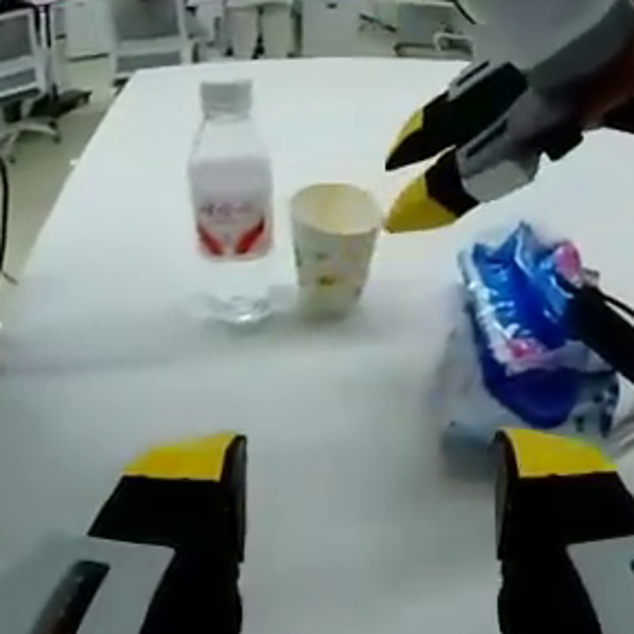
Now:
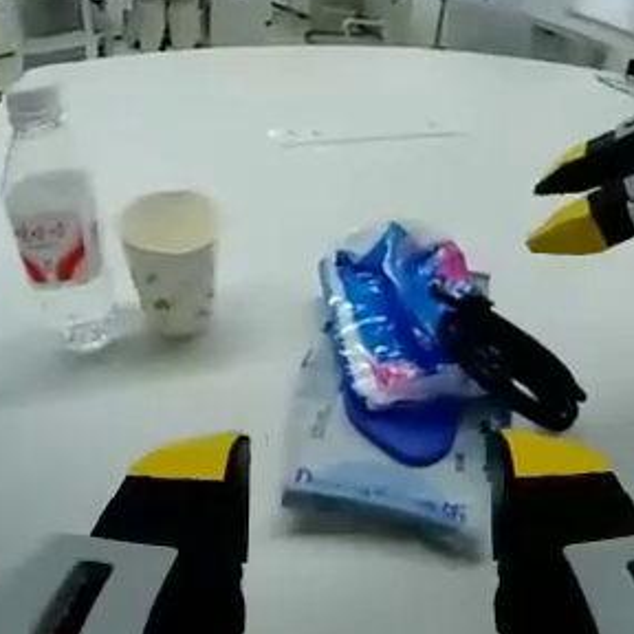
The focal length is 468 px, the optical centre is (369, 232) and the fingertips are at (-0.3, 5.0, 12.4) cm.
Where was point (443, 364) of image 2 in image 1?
[570, 340]
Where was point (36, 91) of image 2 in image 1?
[232, 84]
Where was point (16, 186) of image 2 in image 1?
[203, 166]
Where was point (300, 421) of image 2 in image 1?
[448, 383]
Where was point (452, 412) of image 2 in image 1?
[573, 383]
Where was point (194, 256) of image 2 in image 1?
[364, 238]
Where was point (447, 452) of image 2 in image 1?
[569, 416]
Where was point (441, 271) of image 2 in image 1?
[558, 267]
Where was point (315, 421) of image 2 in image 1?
[461, 383]
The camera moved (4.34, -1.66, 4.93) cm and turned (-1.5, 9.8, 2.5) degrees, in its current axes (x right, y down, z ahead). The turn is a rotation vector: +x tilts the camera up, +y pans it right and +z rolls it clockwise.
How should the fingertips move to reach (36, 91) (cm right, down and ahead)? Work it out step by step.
Same point in image 1: (232, 84)
Lens distortion: too large to triangulate
Depth by eye ≈ 18.5 cm
Right of the camera ≈ -17.0 cm
Down from the camera ≈ -7.2 cm
From the fingertips = (right, down, depth) - fingertips = (-17.0, -7.2, 18.5) - (-0.3, 5.0, 12.4) = (-16.7, -12.2, 6.1) cm
Would closing now pinch that exact spot? no
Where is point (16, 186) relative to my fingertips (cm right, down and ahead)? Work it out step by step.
Same point in image 1: (203, 166)
Lens distortion: too large to triangulate
Depth by eye ≈ 19.5 cm
Right of the camera ≈ -18.8 cm
Down from the camera ≈ -2.5 cm
From the fingertips = (right, down, depth) - fingertips = (-18.8, -2.5, 19.5) - (-0.3, 5.0, 12.4) = (-18.5, -7.5, 7.1) cm
Would closing now pinch that exact spot? no
